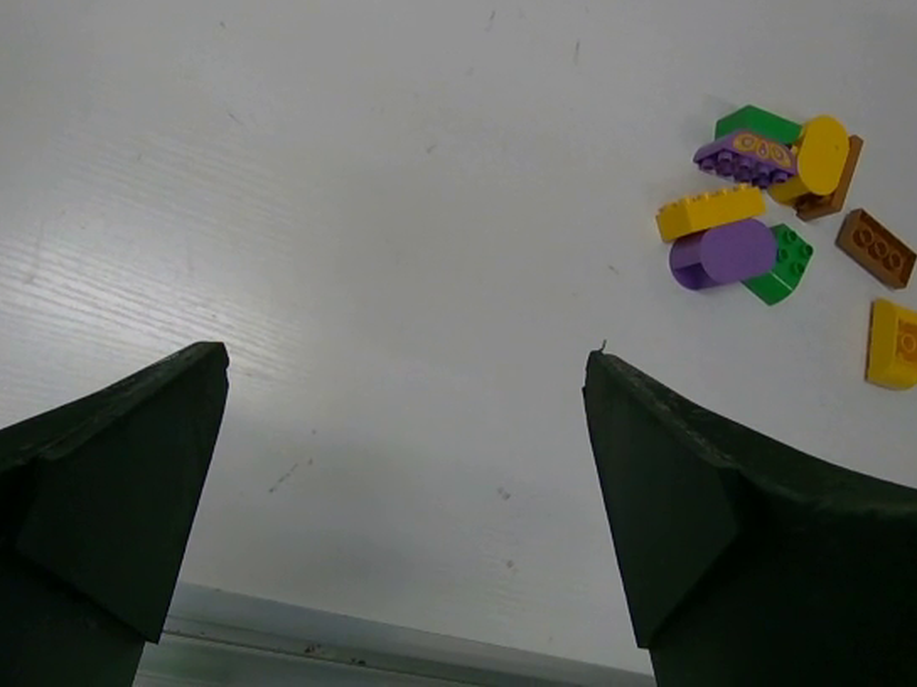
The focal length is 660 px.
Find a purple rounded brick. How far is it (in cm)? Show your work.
Pixel: (729, 253)
Edges: (672, 268), (776, 241)
Apparent size = sqrt((776 - 672)^2 + (268 - 241)^2) = 107 px
Actual size: about 7.2 cm
Depth = focal length * actual size / apparent size = 660 * 7.2 / 107 = 44.4 cm
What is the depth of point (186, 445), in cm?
12.8
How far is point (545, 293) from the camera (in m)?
0.416
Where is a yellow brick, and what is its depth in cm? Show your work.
Pixel: (703, 211)
Edges: (657, 225), (761, 195)
Apparent size = sqrt((761 - 657)^2 + (225 - 195)^2) = 108 px
Actual size: about 7.1 cm
Depth = focal length * actual size / apparent size = 660 * 7.1 / 108 = 43.4 cm
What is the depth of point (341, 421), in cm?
36.7
